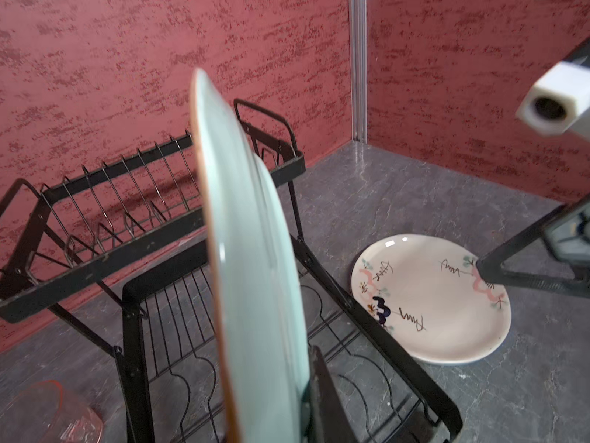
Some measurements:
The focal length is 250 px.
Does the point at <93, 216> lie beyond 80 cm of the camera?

no

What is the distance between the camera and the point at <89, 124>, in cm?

41.1

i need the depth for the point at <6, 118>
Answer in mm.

350

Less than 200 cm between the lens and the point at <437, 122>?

yes

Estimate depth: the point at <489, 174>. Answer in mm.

611

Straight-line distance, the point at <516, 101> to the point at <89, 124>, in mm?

798

